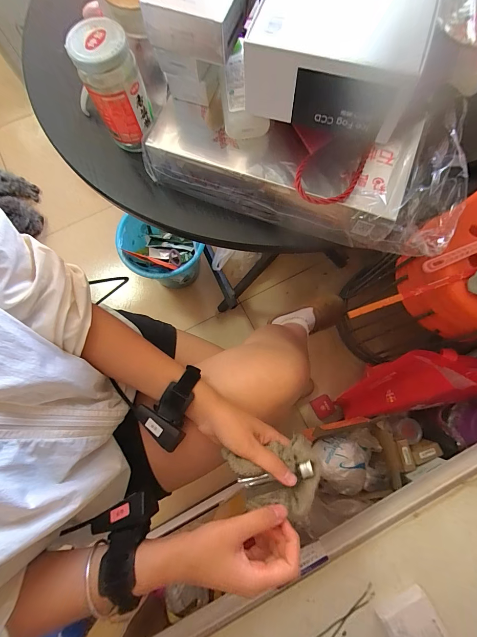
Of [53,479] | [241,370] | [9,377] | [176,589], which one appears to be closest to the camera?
[9,377]

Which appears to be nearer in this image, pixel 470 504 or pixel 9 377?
pixel 9 377

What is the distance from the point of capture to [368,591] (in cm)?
45.0

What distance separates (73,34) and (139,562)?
1.682ft

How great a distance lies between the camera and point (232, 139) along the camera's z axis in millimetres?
318

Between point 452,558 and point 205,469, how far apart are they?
405mm

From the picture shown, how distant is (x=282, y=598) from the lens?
1.482 feet

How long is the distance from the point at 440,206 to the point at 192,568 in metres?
0.436

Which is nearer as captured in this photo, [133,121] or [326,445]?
[133,121]

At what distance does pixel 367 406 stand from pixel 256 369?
52.2cm

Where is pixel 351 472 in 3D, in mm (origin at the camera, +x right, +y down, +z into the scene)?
(260, 354, 693)

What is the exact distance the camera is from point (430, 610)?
432 mm

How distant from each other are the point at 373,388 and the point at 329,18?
2.366 ft

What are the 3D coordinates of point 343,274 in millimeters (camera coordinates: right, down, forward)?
(384, -162, 1095)

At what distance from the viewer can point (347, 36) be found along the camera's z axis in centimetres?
34.3

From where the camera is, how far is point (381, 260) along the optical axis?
1.010 metres

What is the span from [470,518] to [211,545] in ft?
1.441

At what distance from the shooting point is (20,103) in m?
1.154

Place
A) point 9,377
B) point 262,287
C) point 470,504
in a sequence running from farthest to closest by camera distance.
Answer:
point 262,287 > point 470,504 > point 9,377

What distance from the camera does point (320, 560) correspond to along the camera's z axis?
0.460 meters

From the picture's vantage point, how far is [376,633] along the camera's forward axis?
0.471 m

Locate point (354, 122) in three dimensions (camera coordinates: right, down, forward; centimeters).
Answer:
(10.3, -17.3, 26.4)

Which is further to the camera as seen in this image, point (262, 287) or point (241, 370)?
point (262, 287)
